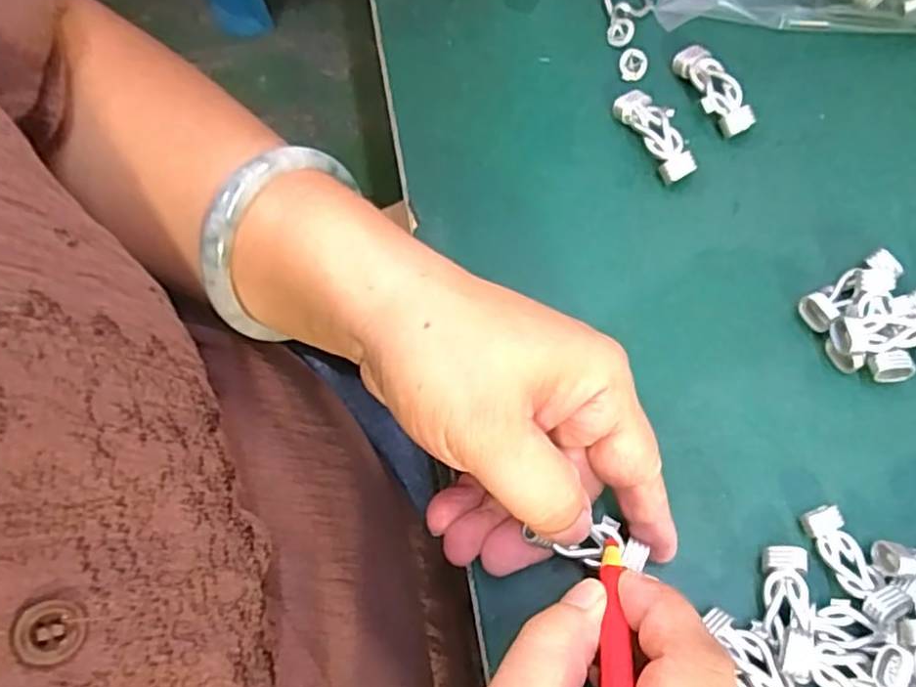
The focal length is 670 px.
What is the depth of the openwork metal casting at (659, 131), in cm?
28.8
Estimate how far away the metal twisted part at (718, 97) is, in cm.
29.3
